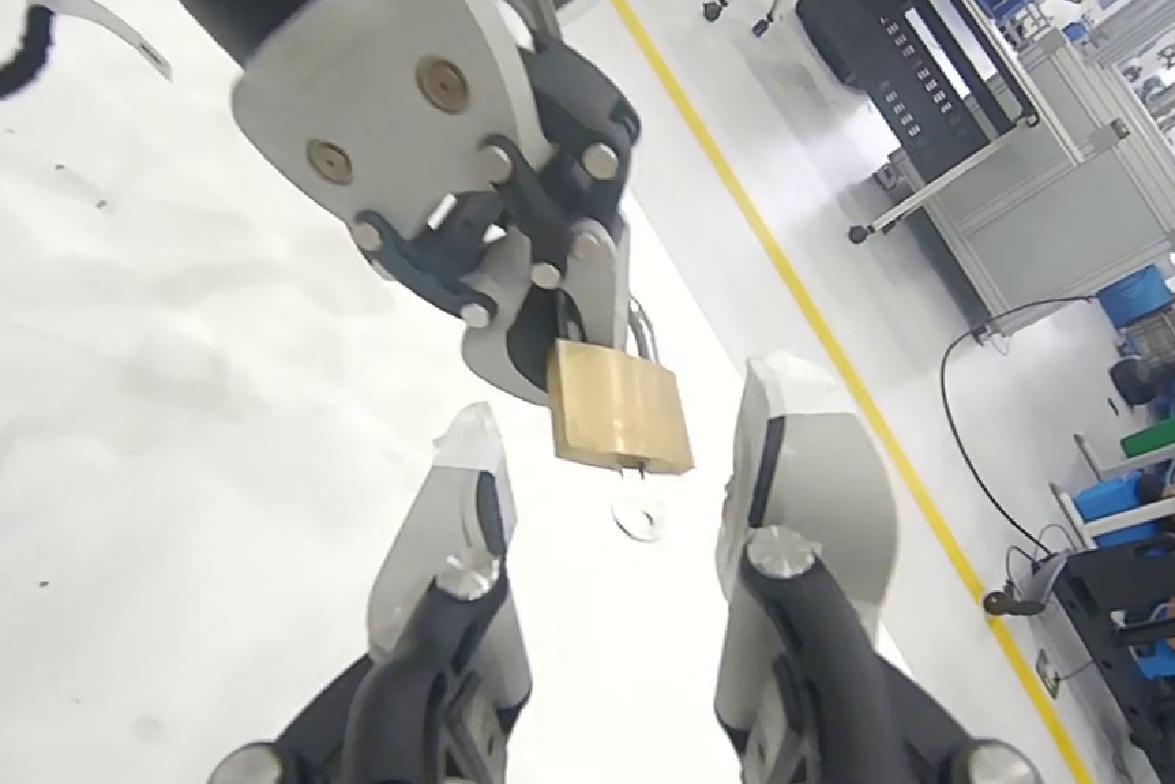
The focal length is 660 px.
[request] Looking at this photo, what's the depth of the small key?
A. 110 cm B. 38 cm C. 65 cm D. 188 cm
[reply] B.
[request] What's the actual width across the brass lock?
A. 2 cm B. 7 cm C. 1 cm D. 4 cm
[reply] D.
